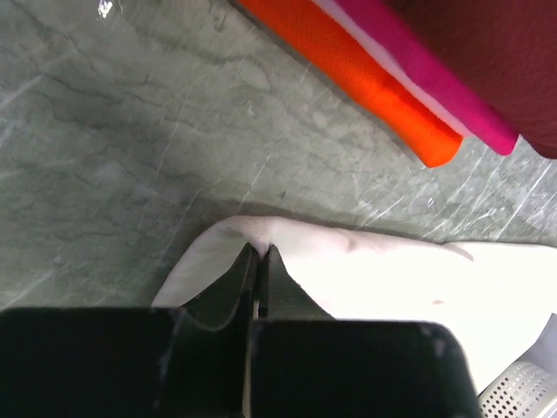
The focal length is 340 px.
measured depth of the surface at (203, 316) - 2.9 in
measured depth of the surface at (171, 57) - 4.5 in
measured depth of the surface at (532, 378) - 24.3 in
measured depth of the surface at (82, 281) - 5.3 in
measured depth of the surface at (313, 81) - 5.7 in
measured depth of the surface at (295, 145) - 6.2 in
